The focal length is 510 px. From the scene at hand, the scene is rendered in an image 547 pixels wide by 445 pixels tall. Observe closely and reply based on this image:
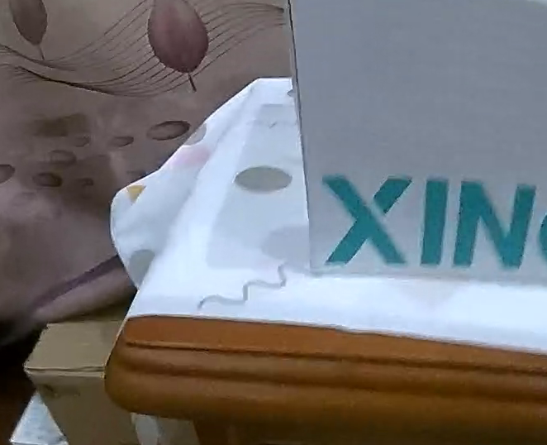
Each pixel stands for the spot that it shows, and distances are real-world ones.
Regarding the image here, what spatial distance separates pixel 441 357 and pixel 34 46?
0.502 m

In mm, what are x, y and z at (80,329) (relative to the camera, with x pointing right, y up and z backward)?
(-229, -121, -567)

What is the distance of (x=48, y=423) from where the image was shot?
0.677 meters

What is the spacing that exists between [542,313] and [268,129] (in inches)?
9.01

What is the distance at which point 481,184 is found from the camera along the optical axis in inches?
6.77

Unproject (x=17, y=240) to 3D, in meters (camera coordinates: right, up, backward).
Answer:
(-0.332, -0.009, -0.615)

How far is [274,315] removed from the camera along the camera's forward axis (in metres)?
0.177

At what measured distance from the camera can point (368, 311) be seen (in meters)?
0.176

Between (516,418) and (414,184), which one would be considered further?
(414,184)

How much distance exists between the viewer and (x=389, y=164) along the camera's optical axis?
174 millimetres

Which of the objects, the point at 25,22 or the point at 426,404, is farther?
the point at 25,22

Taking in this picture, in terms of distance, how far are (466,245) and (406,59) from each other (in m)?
0.072

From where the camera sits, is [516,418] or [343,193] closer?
[516,418]

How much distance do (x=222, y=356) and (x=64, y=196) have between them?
49.7cm

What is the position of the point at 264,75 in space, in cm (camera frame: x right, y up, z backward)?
(-0.6, 15.4, -51.9)

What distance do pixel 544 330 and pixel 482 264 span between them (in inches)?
1.40

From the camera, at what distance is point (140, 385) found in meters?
0.173

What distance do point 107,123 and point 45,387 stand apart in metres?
0.306

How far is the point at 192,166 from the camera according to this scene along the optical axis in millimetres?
473

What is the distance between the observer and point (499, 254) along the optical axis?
0.183 m

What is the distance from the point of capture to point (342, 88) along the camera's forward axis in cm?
16.4

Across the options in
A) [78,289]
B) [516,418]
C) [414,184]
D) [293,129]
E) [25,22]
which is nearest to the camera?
[516,418]

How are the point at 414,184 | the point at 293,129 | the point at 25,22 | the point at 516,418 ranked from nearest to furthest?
the point at 516,418 → the point at 414,184 → the point at 293,129 → the point at 25,22
